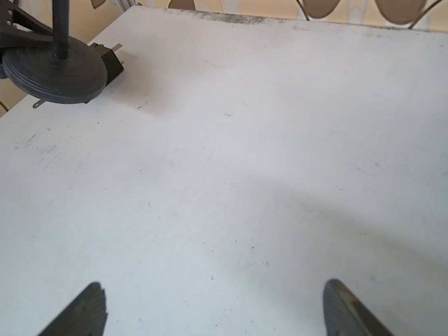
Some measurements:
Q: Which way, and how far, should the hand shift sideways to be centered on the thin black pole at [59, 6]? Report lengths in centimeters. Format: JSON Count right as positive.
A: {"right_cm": -16.5}
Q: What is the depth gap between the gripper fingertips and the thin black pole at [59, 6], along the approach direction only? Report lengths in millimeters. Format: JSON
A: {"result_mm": 260}
